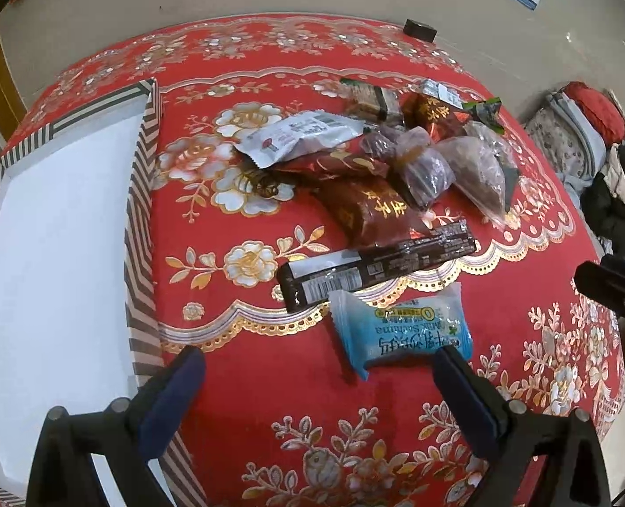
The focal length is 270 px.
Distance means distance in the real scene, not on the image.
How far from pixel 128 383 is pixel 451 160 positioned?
26.5 centimetres

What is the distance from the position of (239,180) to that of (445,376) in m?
0.168

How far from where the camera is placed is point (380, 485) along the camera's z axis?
105mm

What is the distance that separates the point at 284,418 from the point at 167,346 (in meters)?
0.073

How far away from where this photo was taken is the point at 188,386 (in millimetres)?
88

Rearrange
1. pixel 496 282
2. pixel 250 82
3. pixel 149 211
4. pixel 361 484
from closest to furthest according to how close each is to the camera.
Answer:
pixel 361 484, pixel 149 211, pixel 496 282, pixel 250 82

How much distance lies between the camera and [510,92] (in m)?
0.692

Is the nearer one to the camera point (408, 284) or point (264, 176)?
point (408, 284)

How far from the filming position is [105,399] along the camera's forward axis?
10.2cm

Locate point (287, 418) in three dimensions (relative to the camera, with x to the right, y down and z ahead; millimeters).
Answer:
(-13, 83, 119)

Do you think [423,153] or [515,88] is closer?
[423,153]

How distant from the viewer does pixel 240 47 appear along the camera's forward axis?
286 mm

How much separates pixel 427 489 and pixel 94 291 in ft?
0.777

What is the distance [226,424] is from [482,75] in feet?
3.468

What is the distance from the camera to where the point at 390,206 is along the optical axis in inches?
5.61

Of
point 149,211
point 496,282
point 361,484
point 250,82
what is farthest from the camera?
point 250,82

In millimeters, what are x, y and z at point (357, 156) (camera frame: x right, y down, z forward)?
(28, -62, 162)

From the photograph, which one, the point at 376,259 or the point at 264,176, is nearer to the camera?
the point at 376,259

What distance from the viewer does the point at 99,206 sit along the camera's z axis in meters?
0.152

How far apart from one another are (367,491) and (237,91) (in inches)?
13.15

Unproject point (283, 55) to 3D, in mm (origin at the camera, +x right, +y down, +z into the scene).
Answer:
(-38, -255, 280)

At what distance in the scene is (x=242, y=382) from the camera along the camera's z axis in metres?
0.124

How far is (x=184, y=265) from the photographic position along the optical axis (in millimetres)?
147
